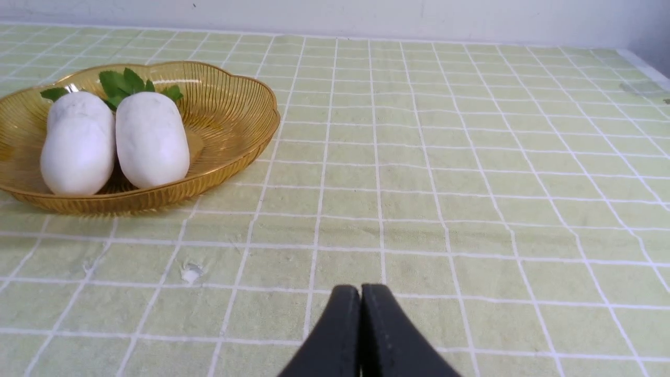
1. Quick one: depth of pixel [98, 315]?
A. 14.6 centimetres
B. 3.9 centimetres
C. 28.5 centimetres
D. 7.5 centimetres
C. 28.5 centimetres
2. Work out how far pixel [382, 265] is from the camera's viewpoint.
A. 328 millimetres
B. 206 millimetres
A. 328 millimetres
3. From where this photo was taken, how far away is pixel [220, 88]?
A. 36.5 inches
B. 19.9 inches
B. 19.9 inches
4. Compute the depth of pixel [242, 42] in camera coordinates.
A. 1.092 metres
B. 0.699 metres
B. 0.699 metres
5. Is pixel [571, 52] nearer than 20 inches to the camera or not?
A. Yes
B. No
B. No
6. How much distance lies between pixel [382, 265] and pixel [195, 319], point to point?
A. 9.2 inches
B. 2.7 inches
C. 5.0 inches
C. 5.0 inches
